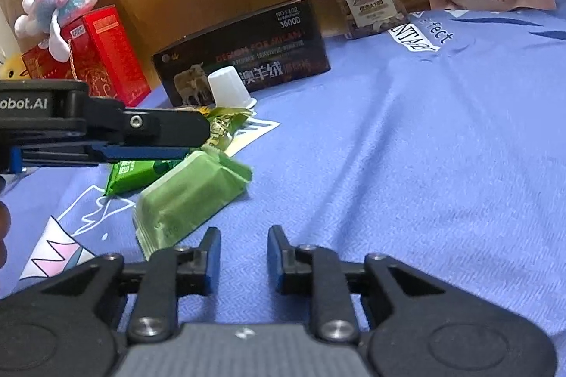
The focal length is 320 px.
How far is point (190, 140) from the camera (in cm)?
14.8
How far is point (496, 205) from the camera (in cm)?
11.7
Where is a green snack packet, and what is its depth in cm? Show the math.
Pixel: (209, 180)
Opposite edges: (136, 235), (234, 160)
Size in pixels = √((234 − 136)² + (235 − 160)²) = 123 px
Real size ≈ 8.1 cm
Depth = focal length × real size / size in pixels = 320 × 8.1 / 123 = 21.1 cm
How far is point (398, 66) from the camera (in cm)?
25.6
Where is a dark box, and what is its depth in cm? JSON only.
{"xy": [273, 46], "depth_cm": 33.9}
